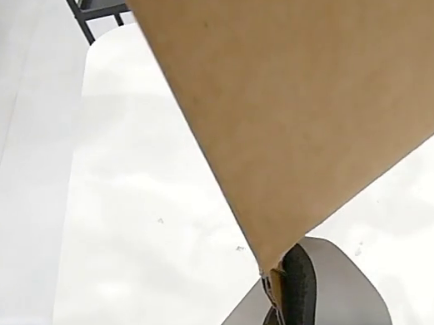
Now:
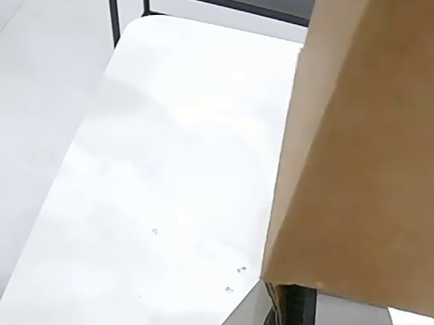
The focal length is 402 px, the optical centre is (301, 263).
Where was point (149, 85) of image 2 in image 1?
[122, 95]
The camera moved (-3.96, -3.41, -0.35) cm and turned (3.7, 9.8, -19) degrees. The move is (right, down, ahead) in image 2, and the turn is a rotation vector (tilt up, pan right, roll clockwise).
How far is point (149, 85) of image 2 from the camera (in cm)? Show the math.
In image 1: (122, 95)
Lens distortion: too large to triangulate
Depth by eye ≈ 41.2 cm
